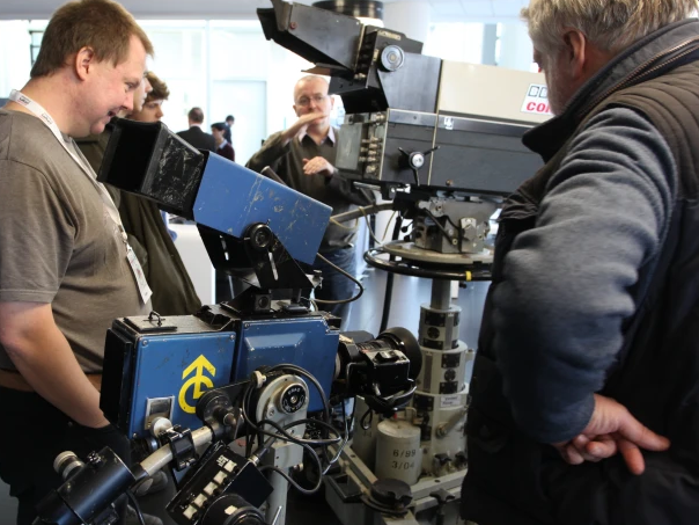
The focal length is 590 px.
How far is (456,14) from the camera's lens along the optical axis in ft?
25.6

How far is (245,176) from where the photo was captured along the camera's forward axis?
795 mm

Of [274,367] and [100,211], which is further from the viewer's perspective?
[100,211]

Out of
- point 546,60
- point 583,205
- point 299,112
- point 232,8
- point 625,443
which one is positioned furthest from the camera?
point 232,8

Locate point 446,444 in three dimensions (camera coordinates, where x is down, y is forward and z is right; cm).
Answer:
(58, 191, 31)

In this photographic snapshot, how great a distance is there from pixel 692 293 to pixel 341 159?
1208 millimetres

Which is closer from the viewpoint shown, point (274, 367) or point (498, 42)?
point (274, 367)

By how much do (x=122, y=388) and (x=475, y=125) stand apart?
1252 mm

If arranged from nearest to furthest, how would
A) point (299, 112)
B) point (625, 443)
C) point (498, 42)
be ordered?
point (625, 443)
point (299, 112)
point (498, 42)

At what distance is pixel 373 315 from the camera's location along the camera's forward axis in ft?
15.1

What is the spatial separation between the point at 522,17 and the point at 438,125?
0.57 m

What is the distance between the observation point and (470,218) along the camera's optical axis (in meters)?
1.71

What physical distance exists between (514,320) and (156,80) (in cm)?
185

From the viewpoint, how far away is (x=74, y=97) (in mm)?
1140

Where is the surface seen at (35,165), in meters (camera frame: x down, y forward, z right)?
(-0.17, 0.99, -0.55)

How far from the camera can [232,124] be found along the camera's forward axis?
353 inches

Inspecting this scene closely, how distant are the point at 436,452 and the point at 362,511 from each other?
30 cm

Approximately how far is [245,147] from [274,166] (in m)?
8.43

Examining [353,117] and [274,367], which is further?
[353,117]

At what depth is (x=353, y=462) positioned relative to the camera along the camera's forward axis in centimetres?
195

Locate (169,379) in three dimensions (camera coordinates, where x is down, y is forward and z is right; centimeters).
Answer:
(15, 75, -23)

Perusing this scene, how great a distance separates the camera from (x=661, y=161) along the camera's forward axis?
73 cm

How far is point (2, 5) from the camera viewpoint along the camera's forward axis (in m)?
7.76
